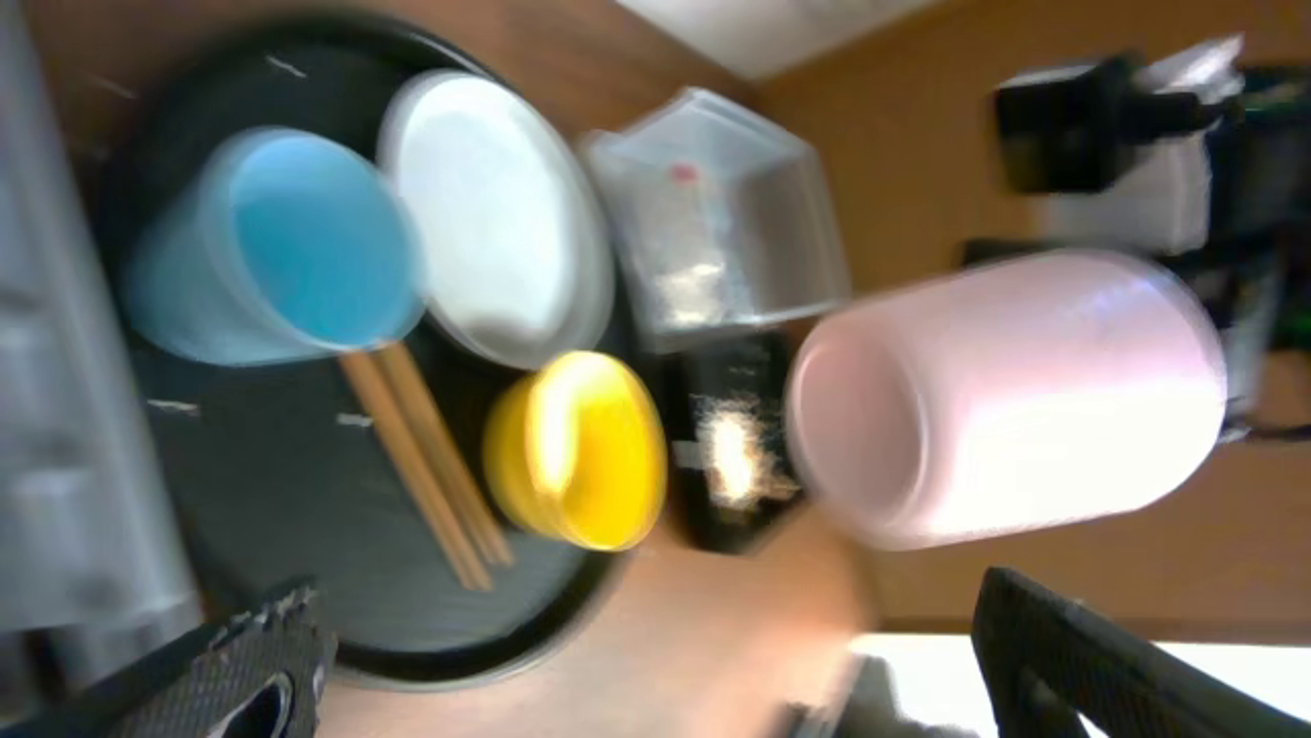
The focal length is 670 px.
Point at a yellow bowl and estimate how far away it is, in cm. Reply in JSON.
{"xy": [576, 439], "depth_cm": 45.5}
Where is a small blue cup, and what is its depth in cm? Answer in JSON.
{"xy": [275, 259], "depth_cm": 26.9}
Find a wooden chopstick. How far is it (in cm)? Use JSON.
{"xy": [365, 378], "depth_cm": 32.6}
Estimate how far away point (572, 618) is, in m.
0.40
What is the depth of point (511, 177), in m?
0.45
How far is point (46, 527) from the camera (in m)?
0.17
